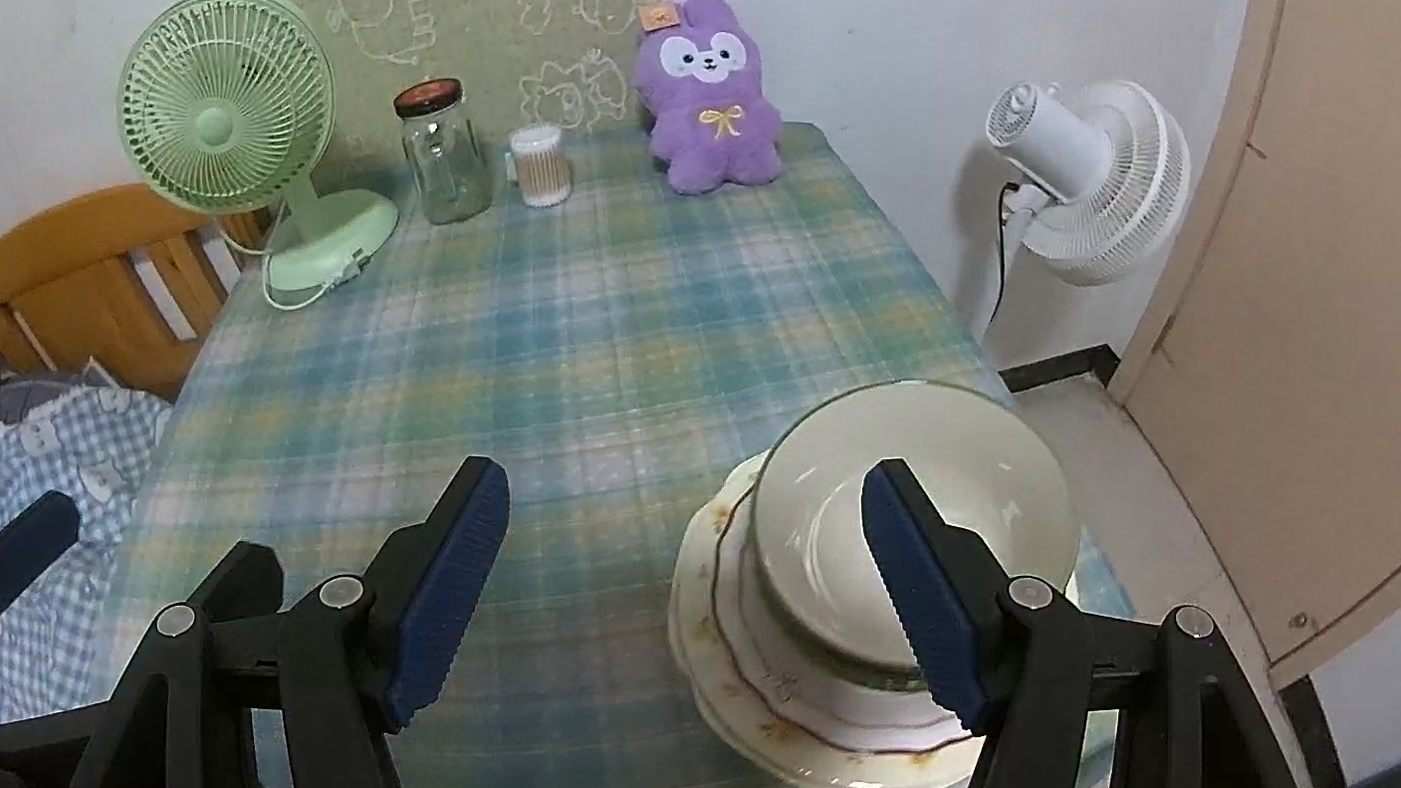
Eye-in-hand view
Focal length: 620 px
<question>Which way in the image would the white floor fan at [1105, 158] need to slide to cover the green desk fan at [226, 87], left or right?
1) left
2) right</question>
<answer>1</answer>
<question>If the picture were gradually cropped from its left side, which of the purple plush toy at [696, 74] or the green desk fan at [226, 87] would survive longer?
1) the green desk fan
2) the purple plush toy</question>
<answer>2</answer>
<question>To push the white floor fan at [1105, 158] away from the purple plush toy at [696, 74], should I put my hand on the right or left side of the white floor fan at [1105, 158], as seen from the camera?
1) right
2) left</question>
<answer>2</answer>
